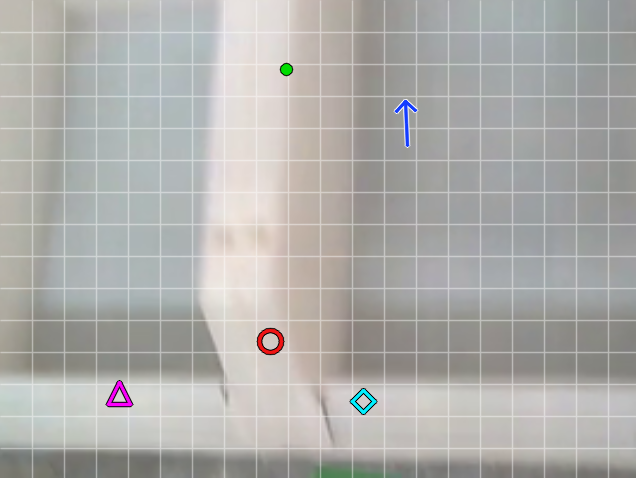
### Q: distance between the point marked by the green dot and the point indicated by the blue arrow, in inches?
3.0 in.

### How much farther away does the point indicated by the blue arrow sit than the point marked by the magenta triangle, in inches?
1.6 in.

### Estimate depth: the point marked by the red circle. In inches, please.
8.7 in.

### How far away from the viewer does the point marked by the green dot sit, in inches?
9.0 in.

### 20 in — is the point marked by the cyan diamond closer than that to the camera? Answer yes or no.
Yes.

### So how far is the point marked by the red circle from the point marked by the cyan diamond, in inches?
1.3 in.

